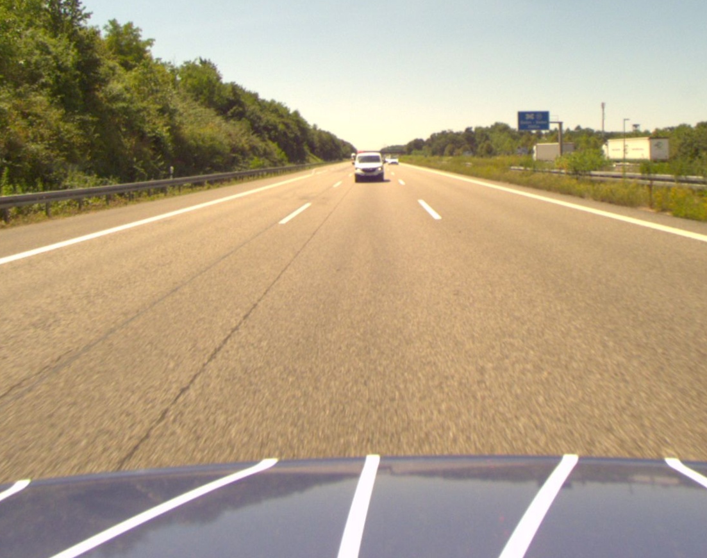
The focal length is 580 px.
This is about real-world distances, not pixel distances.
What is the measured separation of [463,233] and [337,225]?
3.41m

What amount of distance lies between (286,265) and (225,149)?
39.4m

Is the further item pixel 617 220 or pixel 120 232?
pixel 120 232

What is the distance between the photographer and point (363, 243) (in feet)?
36.0

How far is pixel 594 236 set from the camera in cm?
1096

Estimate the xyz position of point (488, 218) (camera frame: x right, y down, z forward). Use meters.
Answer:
(3.40, -1.55, 14.41)

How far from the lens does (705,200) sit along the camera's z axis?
12.9 m

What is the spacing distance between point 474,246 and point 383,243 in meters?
1.79

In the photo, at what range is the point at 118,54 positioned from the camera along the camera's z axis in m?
39.9

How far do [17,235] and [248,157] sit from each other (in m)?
42.1

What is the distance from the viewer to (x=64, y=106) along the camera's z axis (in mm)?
25816

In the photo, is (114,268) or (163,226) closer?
(114,268)

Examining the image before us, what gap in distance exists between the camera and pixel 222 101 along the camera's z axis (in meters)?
60.7

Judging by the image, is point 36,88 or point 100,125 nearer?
point 36,88

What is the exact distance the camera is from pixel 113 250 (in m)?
11.5

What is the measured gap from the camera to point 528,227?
12.6 meters

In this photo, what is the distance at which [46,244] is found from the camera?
12528 mm

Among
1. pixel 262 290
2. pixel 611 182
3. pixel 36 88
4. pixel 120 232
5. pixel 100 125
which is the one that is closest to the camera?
pixel 262 290

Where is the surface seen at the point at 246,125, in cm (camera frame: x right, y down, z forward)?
(-1105, -1615, 5949)

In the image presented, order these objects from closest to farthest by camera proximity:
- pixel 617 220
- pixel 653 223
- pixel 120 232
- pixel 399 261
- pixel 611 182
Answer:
pixel 399 261
pixel 653 223
pixel 617 220
pixel 120 232
pixel 611 182

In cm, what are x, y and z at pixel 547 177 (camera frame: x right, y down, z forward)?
(819, -424, 2380)

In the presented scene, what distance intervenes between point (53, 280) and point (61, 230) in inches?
277

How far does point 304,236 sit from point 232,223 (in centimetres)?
374
